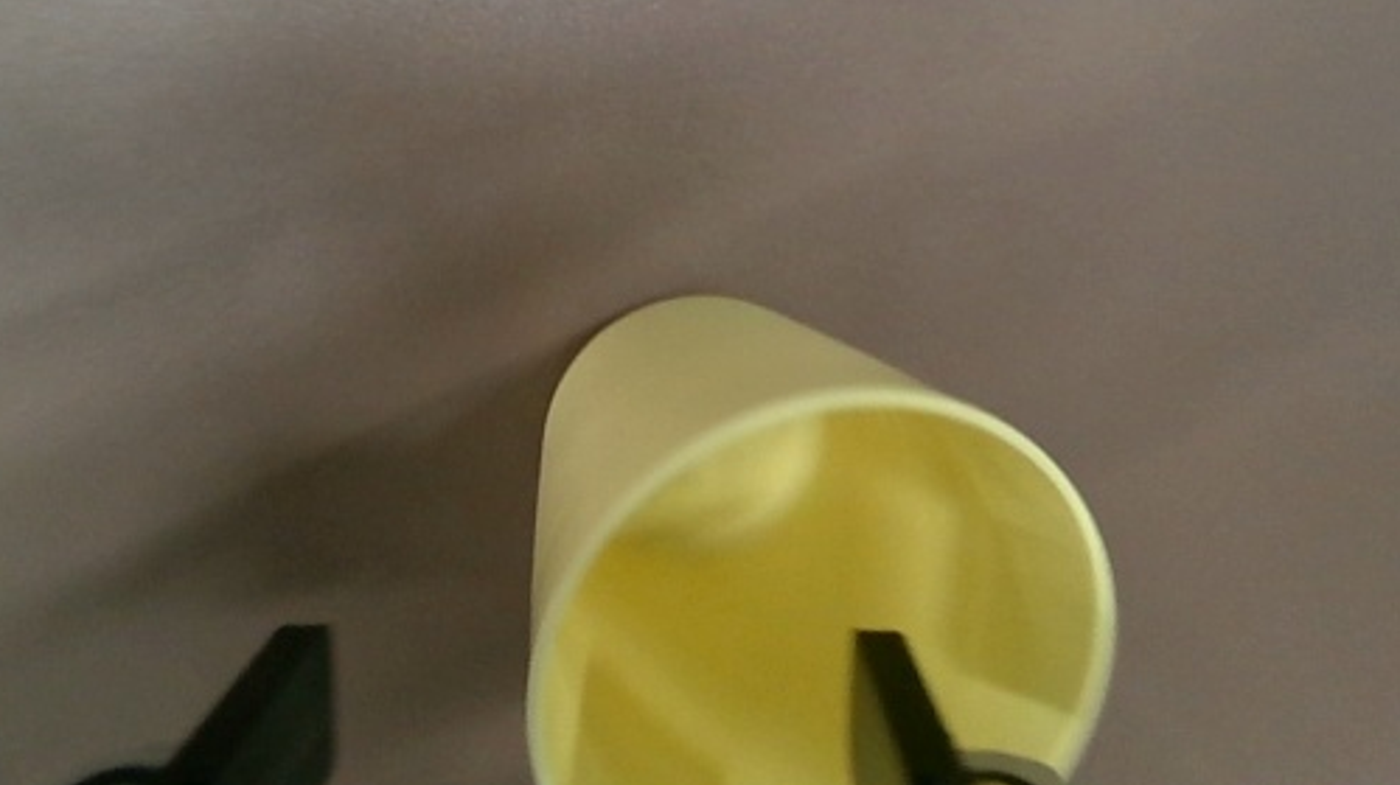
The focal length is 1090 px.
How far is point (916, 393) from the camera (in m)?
0.134
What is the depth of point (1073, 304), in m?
0.216
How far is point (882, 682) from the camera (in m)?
0.137
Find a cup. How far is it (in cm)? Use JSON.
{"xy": [714, 438], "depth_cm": 12.5}
